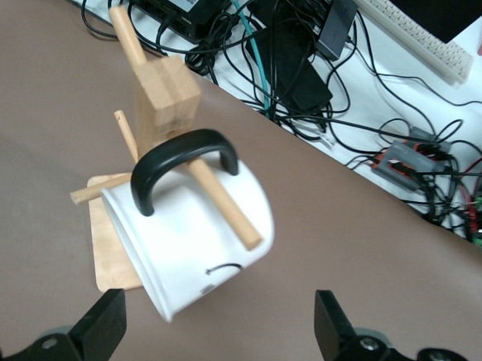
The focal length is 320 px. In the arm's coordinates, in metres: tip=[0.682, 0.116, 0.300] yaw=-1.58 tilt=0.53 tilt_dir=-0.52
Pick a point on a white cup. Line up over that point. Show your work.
White cup: pixel (183, 249)
Spot straight below the gripper: (173, 310)
Error right in the image: about -0.018 m (measured in the arm's xy plane; from this camera angle, the point appears right of the landing spot)
Error up in the image: about 0.032 m
Image right, in the arm's axes = (cos(yaw), sin(yaw)) = (cos(-1.58), sin(-1.58)) = (-0.009, -1.000)
Image up, in the arm's axes = (-sin(yaw), cos(yaw)) = (1.000, -0.009)
Move = error right * image right + error up * image up = -0.018 * (-0.009, -1.000) + 0.032 * (1.000, -0.009) = (0.032, 0.018) m
New position = tip + move = (0.682, 0.116) + (0.032, 0.018) = (0.714, 0.134) m
Distance to move = sqrt(0.032^2 + 0.018^2) = 0.037 m
Lined up to begin with (within 0.02 m)? 0.037 >= 0.02, so no
